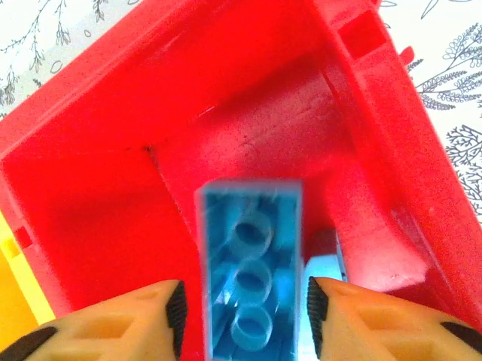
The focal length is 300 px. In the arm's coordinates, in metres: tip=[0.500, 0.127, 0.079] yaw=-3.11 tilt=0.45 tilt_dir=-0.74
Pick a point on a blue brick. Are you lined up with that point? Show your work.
Blue brick: at (251, 279)
Where the gripper would land: (246, 292)
Gap right in the picture ≈ 0.003 m
Gap up in the picture ≈ 0.007 m
Picture right, in the arm's axes = (cos(yaw), sin(yaw)) = (cos(-3.11), sin(-3.11)) = (-1.000, -0.032)
Picture up, in the arm's axes = (-sin(yaw), cos(yaw)) = (0.032, -1.000)
Move = gap right * picture right + gap up * picture up = 0.003 * (-1.000, -0.032) + 0.007 * (0.032, -1.000) = (-0.003, -0.007) m
New position = tip + move = (0.500, 0.127) + (-0.003, -0.007) = (0.497, 0.120) m
Length of the move = sqrt((-0.003)^2 + (-0.007)^2) = 0.008 m
Lined up (within 0.02 m)? 0.008 < 0.02, so yes
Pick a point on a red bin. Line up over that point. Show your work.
Red bin: at (99, 226)
Where the gripper would land: (246, 292)
Gap right in the picture ≈ -0.062 m
Gap up in the picture ≈ 0.016 m
Picture right, in the arm's axes = (cos(yaw), sin(yaw)) = (cos(-3.11), sin(-3.11)) = (-1.000, -0.032)
Picture up, in the arm's axes = (-sin(yaw), cos(yaw)) = (0.032, -1.000)
Move = gap right * picture right + gap up * picture up = -0.062 * (-1.000, -0.032) + 0.016 * (0.032, -1.000) = (0.063, -0.014) m
New position = tip + move = (0.500, 0.127) + (0.063, -0.014) = (0.563, 0.113) m
Length of the move = sqrt(0.063^2 + (-0.014)^2) = 0.065 m
Lined up to begin with (within 0.02 m)? 0.065 >= 0.02, so no
